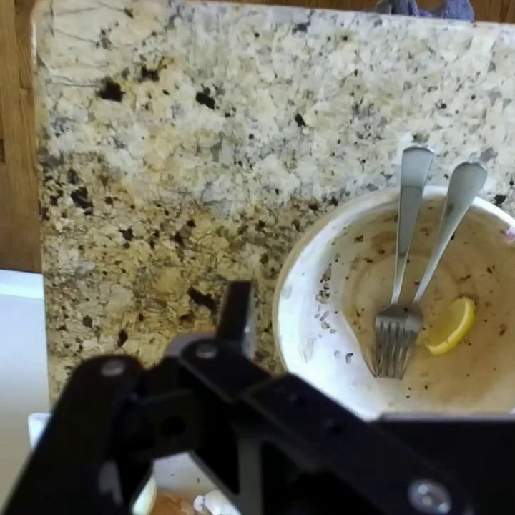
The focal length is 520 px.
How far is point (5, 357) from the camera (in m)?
1.144
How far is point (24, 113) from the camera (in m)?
1.399
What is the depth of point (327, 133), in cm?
41.5
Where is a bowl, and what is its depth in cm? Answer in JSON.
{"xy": [483, 378], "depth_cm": 42.8}
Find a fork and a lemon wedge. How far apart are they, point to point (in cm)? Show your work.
Fork: pixel (397, 326), depth ≈ 43.8 cm
Lemon wedge: pixel (460, 315), depth ≈ 42.7 cm
Difference across the image ≈ 5.0 cm
Depth difference = 43.8 − 42.7 = 1.1 cm
Straight-line distance = √(difference across the image² + depth difference²) = √(5.0² + 1.1²) = 5.1 cm
